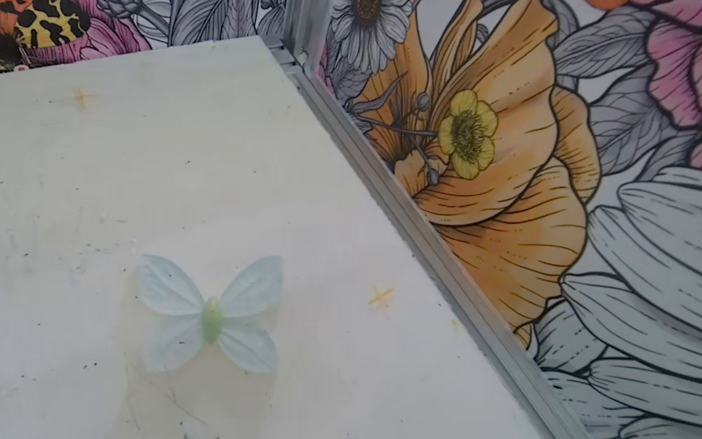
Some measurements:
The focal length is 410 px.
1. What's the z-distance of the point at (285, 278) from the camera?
Close to 11.4 in.
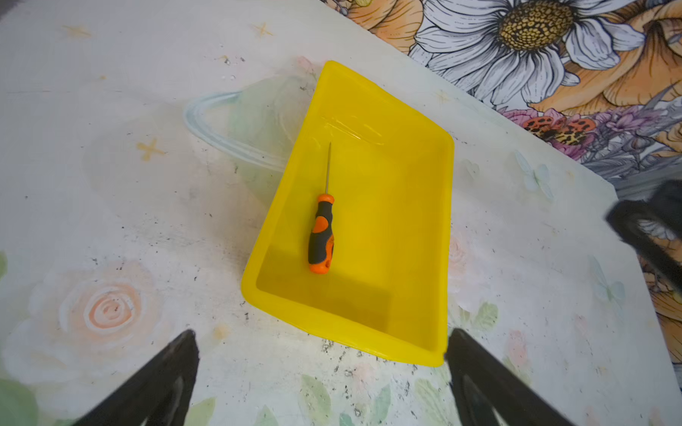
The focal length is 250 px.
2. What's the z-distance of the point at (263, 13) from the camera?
Close to 13.6 in.
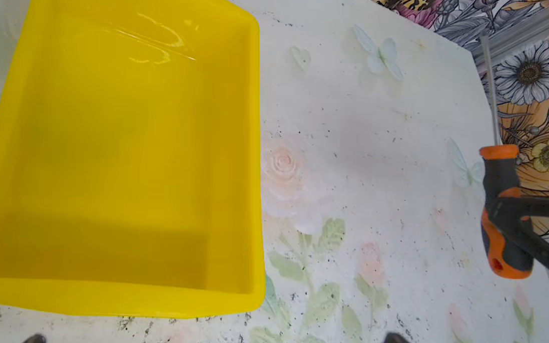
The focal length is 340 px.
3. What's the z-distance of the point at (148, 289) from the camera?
Close to 7.4 in.
